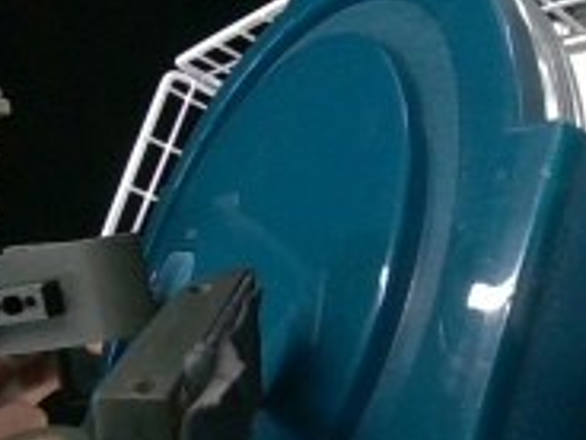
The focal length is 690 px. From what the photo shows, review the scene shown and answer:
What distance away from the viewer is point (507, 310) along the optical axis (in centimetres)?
7.0

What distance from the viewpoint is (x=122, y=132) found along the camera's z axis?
118.7 cm

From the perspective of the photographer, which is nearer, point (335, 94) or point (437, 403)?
point (437, 403)

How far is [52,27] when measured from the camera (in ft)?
3.72

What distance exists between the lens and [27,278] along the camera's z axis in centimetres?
16.4

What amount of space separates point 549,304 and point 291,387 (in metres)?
0.04

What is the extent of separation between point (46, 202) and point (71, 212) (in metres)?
0.04

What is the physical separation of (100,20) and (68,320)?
1082 mm

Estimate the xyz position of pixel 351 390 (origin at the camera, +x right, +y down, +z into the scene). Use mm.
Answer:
(8, 23, 91)

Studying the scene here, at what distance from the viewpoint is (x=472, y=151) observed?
86 millimetres

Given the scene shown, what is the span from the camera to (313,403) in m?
0.09

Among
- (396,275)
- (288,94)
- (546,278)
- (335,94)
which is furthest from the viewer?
(288,94)

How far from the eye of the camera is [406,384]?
0.275ft

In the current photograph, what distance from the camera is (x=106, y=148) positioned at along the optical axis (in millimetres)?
1176

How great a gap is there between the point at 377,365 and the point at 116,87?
1147mm

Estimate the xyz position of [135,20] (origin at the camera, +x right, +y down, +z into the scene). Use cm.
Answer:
(-24.5, -31.5, 118.7)

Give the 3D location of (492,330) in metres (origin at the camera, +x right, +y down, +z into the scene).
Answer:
(0.021, 0.012, 0.070)

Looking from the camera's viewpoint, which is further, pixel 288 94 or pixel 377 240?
pixel 288 94

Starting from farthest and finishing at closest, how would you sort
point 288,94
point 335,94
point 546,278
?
point 288,94, point 335,94, point 546,278

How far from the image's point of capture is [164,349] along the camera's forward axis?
79 mm

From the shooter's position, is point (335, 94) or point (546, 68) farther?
point (335, 94)

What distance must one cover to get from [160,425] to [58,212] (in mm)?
1138
